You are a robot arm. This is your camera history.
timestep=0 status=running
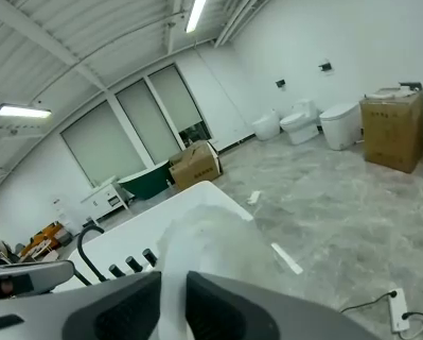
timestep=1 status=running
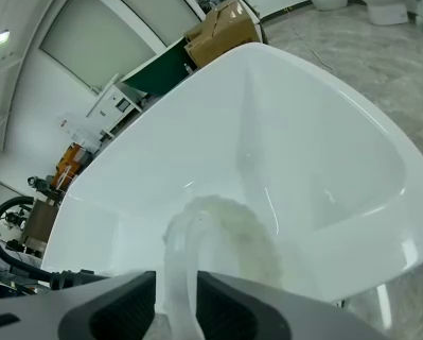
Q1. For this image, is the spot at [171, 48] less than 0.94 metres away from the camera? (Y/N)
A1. N

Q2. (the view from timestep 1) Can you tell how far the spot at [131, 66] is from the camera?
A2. approx. 2.79 metres

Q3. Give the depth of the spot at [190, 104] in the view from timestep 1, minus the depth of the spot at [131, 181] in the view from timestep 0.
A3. -2.45 metres

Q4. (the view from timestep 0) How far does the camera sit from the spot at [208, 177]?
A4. approx. 2.77 metres

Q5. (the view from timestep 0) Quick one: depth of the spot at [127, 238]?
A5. approx. 1.20 metres

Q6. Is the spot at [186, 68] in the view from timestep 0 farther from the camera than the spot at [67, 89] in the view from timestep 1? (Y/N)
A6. Y

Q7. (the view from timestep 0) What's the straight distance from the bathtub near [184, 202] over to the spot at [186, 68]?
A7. approx. 3.78 metres

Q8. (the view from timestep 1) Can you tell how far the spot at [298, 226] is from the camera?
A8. approx. 0.54 metres

